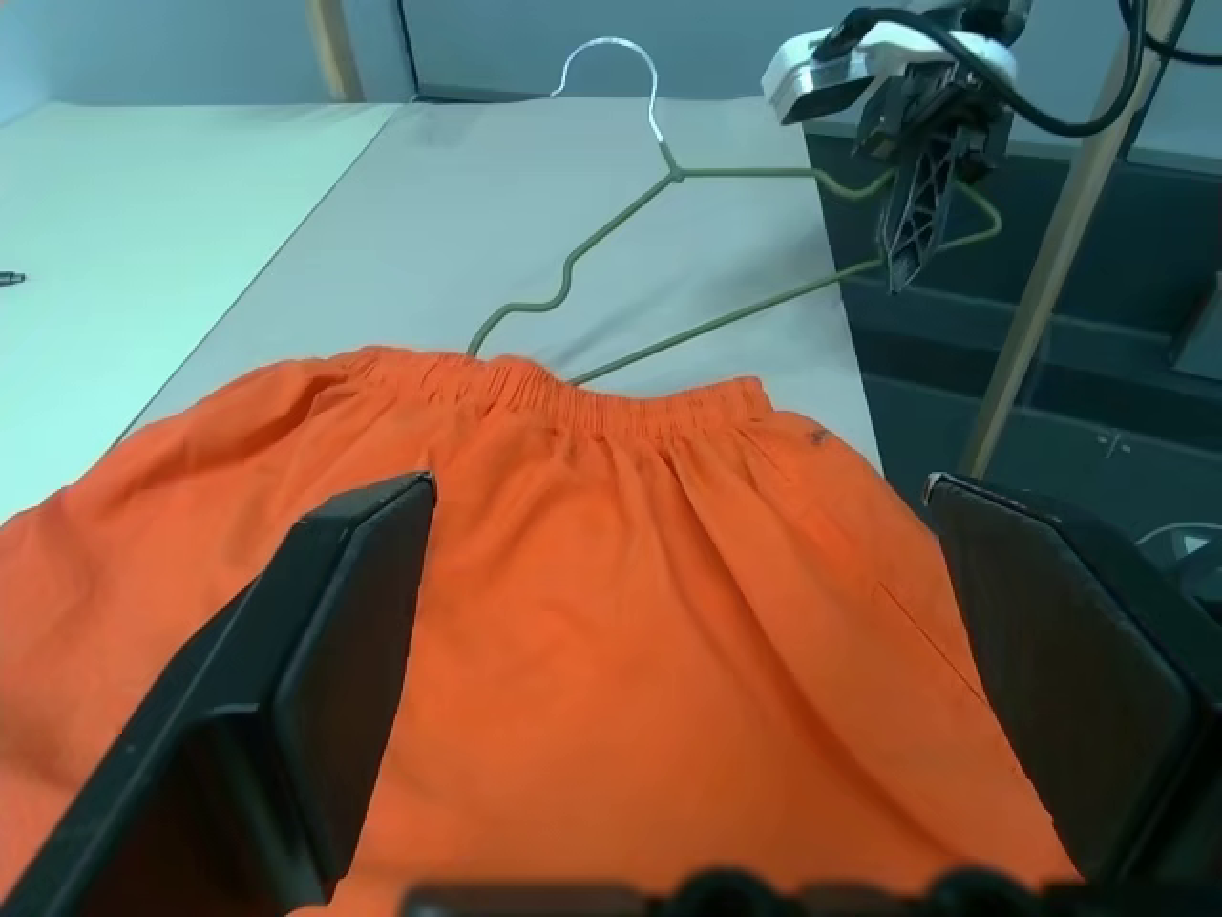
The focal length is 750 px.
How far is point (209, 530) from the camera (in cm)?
31.4
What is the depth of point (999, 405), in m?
0.96
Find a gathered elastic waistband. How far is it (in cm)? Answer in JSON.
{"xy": [510, 383], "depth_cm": 35.5}
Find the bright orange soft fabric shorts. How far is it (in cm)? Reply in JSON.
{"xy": [690, 648], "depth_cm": 25.1}
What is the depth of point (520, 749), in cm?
23.5
